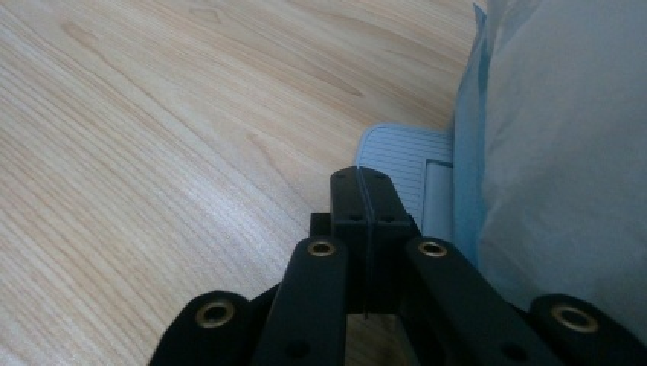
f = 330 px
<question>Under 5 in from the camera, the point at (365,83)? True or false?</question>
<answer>false</answer>
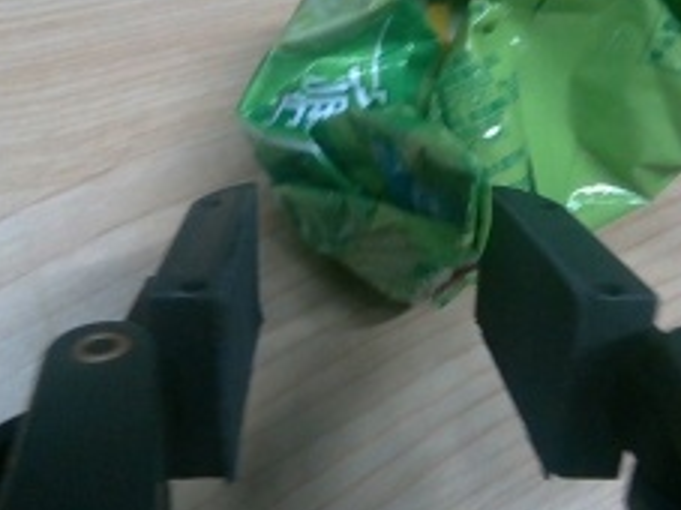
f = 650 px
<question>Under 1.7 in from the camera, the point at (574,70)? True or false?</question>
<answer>false</answer>
